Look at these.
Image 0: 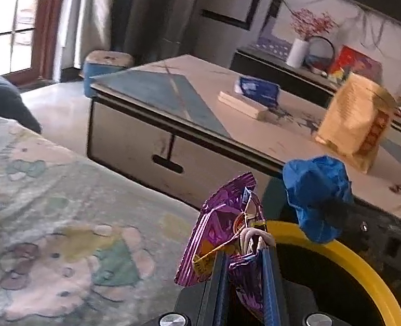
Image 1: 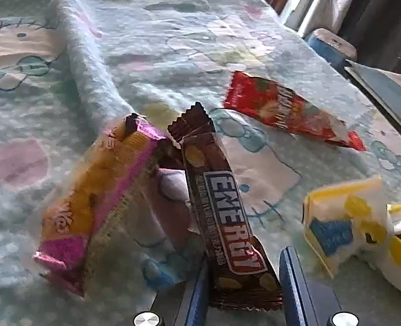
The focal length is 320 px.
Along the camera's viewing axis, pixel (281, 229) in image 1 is 15.3 centimetres out.
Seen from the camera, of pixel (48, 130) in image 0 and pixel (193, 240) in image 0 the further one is pixel (48, 130) in image 0.
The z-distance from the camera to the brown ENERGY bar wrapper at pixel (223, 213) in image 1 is 11.1 centimetres.
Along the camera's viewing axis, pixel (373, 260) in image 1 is 14.2 centimetres out.
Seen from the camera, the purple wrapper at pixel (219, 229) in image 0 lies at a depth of 14.5 centimetres.
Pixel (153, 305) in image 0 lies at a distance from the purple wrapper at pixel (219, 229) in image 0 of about 10.8 centimetres.
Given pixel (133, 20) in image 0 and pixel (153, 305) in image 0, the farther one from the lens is pixel (133, 20) in image 0.
